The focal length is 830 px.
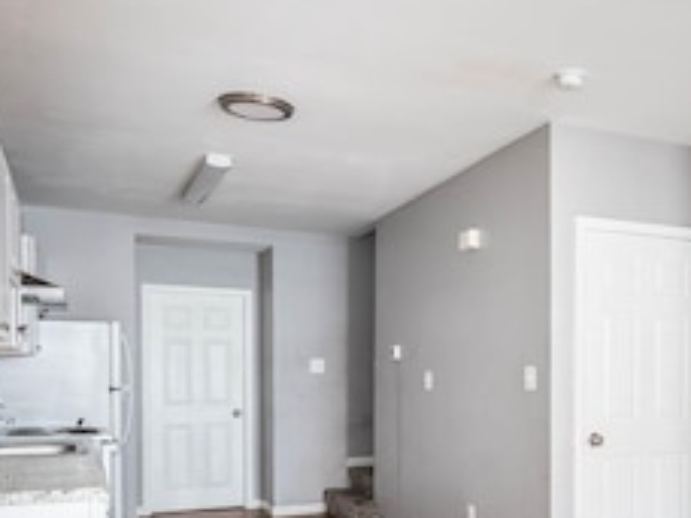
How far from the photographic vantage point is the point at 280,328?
753 cm

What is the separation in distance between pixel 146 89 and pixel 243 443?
439 cm

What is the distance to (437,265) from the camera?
5591mm

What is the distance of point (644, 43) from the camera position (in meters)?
3.15

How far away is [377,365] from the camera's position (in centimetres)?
687

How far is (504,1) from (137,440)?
5.66m

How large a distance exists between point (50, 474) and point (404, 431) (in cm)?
334

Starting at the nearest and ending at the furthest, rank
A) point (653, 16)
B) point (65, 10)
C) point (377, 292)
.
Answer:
point (653, 16) → point (65, 10) → point (377, 292)

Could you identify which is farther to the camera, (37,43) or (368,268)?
(368,268)

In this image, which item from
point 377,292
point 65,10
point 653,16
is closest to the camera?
point 653,16

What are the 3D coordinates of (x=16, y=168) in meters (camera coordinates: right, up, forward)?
(-1.82, 0.46, 5.89)

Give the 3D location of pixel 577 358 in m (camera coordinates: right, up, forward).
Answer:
(1.14, -0.48, 4.02)

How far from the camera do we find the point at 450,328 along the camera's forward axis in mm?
5314

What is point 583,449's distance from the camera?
13.0 feet

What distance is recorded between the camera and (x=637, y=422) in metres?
4.08

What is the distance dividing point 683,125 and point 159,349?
5145mm

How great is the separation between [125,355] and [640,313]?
13.9 ft

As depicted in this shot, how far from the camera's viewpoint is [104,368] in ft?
21.3

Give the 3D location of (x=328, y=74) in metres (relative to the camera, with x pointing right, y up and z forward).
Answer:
(-0.02, 0.74, 3.82)

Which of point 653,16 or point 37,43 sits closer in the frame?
point 653,16

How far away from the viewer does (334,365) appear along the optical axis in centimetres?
765

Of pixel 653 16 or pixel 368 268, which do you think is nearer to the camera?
pixel 653 16

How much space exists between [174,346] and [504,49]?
204 inches
